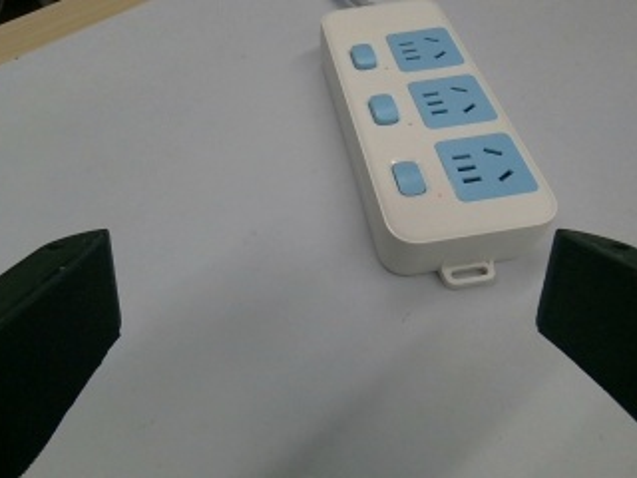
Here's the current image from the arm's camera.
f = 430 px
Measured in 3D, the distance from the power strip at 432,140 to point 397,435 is 0.123 m.
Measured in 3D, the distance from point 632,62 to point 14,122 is 0.371 m.
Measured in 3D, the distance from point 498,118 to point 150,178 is 0.175 m.
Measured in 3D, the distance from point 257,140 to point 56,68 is 0.158 m.
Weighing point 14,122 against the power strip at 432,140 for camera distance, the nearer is the power strip at 432,140.
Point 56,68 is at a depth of 0.279 m.
